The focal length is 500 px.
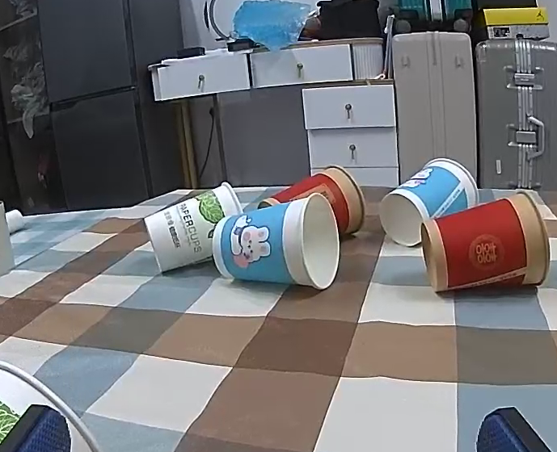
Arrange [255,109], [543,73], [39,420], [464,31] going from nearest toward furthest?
[39,420]
[543,73]
[464,31]
[255,109]

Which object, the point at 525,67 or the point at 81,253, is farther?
the point at 525,67

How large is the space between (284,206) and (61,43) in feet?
6.990

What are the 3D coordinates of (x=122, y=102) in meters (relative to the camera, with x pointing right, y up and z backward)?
(-0.677, 0.550, -2.058)

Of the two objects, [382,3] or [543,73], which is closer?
[543,73]

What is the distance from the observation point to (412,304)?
1.135 feet

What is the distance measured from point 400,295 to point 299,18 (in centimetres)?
179.8

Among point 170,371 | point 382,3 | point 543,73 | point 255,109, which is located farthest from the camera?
point 255,109

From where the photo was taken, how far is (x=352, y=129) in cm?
186.3

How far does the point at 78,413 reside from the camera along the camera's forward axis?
25.0 cm

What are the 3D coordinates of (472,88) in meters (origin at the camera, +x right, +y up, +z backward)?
(0.703, 0.515, -1.670)

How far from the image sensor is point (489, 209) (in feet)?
1.125

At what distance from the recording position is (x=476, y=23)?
1701 millimetres

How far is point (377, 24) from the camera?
1.790m

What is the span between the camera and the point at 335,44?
179.5 cm

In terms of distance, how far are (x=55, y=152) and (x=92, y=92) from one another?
1.570ft

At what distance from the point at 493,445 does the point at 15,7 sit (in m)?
2.814

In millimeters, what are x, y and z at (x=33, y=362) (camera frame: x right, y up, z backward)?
(-173, -93, -310)

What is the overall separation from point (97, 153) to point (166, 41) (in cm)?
63.7

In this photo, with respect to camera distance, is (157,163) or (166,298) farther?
(157,163)

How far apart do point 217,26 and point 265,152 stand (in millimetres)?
677

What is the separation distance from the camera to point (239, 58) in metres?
1.871

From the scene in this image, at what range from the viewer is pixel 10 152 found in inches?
97.74
